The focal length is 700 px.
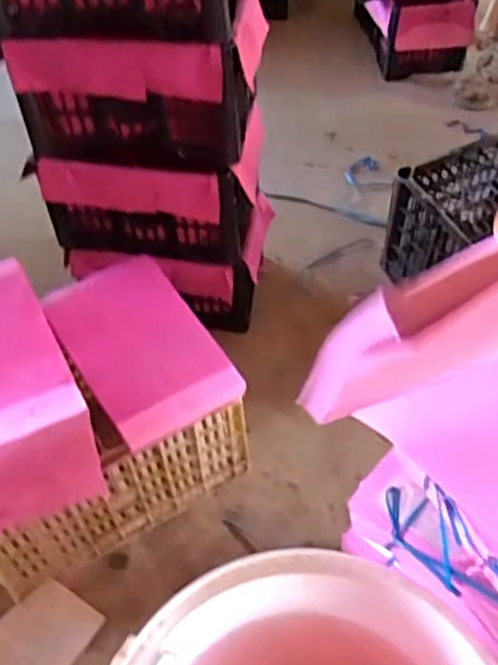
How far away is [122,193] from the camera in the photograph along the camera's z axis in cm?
137.9

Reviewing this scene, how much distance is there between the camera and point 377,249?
73.51 inches

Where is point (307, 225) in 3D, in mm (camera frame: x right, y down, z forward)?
(159, -274, 1901)

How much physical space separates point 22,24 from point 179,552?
939 millimetres

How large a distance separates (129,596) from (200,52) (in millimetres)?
942

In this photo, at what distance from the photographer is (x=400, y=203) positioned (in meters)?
1.630

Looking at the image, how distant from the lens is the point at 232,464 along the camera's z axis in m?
1.377

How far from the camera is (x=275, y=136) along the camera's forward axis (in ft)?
6.706

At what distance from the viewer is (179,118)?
128.2 cm

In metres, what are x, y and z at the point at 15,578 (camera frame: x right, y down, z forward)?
(-0.416, 0.443, 1.220)

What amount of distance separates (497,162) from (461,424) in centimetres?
102.9

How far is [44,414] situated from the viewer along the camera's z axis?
1034mm

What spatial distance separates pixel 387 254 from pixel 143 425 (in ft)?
2.866

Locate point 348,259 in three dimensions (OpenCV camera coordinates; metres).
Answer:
(0.248, -0.171, 1.753)

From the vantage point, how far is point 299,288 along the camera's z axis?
1.732m

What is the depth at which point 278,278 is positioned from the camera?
1.759 metres

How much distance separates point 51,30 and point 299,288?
2.645 feet

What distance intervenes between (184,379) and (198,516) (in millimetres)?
331
